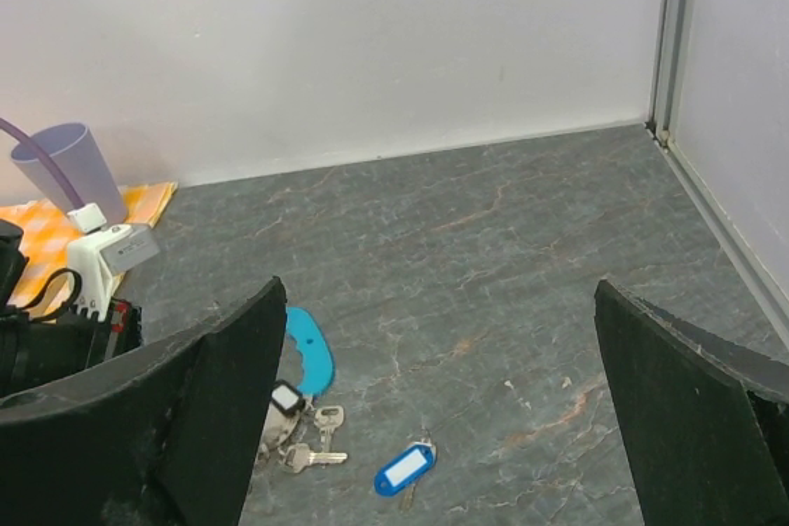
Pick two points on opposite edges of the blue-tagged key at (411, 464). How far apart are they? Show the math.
True span ≈ 5.0 cm
Opposite edges: (376, 491), (432, 449)
Span in the image = sqrt((432 - 376)^2 + (491 - 449)^2) = 70 px
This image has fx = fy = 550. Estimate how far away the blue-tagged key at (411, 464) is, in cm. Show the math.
Distance from the camera = focal length * true span / span in the image = 550 * 5.0 / 70 = 39.3 cm
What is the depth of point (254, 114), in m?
0.739
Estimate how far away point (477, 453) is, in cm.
41.4
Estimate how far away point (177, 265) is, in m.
0.637
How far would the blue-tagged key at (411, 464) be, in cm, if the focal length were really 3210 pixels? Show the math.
Distance from the camera = focal length * true span / span in the image = 3210 * 5.0 / 70 = 229.3 cm
